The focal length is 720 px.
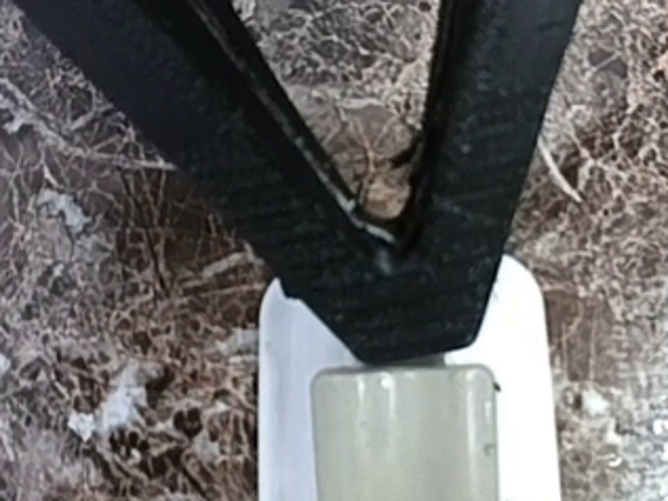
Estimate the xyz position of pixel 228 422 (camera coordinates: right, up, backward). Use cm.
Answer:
(-2.0, -3.3, -13.5)

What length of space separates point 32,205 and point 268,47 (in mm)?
67

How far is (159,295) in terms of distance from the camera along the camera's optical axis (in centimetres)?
14.6

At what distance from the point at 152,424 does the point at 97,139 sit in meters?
0.07

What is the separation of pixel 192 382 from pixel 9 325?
0.148 feet

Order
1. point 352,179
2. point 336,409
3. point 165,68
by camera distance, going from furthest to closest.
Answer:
point 352,179 > point 336,409 > point 165,68

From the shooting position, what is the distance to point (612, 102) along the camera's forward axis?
15.0cm

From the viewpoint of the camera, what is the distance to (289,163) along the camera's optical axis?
0.07 m

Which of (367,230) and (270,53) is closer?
(367,230)

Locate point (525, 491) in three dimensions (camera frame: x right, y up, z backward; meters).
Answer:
(0.031, -0.041, -0.114)

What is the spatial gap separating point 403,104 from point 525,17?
0.321ft

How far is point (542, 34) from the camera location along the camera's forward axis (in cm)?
6.0

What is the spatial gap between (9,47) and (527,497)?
167mm

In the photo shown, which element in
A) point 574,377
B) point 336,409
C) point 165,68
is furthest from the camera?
point 574,377

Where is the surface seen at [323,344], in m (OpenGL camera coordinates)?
(-0.002, -0.016, -0.123)

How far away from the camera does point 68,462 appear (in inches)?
5.33

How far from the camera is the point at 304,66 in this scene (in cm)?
16.3

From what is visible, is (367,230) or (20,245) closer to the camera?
(367,230)

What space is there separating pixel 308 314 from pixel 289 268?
0.05 m

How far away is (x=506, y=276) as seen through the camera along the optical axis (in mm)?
130

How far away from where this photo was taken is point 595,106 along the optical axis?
0.492 feet

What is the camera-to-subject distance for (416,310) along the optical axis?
0.08 m
